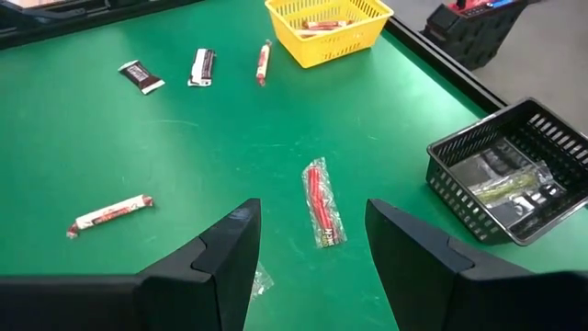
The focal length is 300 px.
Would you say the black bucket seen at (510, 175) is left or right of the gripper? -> Right for the black bucket seen at (510, 175).
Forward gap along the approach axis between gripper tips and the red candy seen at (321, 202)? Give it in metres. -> Around 0.178 metres to go.
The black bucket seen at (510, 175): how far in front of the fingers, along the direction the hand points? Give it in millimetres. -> Approx. 203 millimetres.
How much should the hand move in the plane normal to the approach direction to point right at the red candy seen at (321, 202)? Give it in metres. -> The alignment correction needed for the red candy seen at (321, 202) in the gripper's frame is 0.017 metres to the right and 0.089 metres down.
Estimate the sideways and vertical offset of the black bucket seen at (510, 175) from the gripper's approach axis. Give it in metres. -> It's 0.226 metres to the right and 0.068 metres down in the gripper's frame.
